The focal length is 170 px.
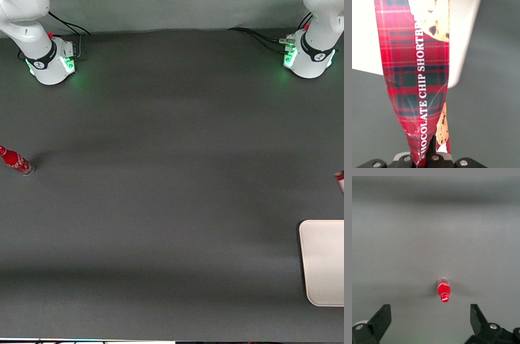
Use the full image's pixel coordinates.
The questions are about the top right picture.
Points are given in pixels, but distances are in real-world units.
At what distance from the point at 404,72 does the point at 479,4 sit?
0.373m

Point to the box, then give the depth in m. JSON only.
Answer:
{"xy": [415, 61], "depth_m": 0.096}

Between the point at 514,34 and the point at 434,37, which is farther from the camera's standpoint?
the point at 514,34

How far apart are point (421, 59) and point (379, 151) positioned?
1.626 feet

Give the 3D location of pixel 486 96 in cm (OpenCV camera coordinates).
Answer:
(13.6, 3.5, 47.1)

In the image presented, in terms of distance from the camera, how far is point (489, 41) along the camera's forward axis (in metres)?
0.429

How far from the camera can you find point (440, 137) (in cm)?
16.3

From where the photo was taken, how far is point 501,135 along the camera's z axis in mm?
505

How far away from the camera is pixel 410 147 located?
0.110m

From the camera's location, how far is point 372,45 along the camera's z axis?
0.433 m

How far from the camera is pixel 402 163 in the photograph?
0.362ft

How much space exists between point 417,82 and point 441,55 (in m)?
0.021

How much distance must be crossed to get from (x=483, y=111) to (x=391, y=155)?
0.301 meters

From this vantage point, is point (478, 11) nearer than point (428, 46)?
No

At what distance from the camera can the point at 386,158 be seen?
0.518 metres

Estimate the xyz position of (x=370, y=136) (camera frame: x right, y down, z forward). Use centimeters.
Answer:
(-19.0, 15.3, 50.1)

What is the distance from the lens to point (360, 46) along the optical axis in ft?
1.419

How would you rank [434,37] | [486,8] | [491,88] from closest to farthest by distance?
[434,37], [486,8], [491,88]
